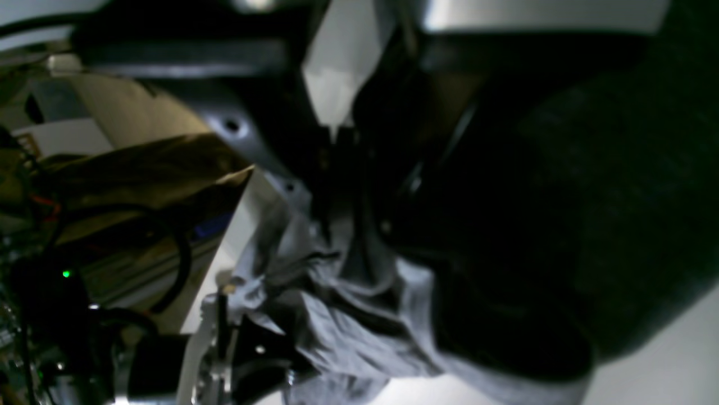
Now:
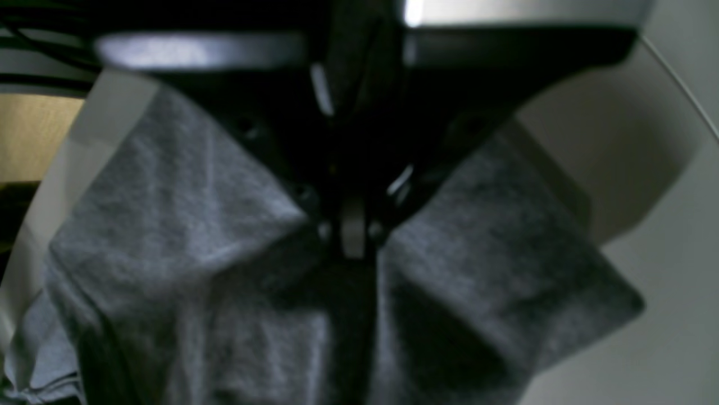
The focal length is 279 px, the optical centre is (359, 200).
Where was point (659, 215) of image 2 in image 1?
out of view
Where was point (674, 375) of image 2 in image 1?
out of view
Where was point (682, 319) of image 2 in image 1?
out of view
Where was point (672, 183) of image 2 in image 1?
out of view
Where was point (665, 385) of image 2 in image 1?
out of view
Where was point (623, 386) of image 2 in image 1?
out of view
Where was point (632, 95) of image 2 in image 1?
out of view
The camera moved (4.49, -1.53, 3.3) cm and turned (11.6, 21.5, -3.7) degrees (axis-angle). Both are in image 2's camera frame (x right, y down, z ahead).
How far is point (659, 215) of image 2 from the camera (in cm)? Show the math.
Same point in image 1: out of view, so can't triangulate
Depth by eye ≈ 9.7 cm
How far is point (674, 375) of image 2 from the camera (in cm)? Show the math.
Same point in image 1: out of view, so can't triangulate
Depth by eye ≈ 10.0 cm
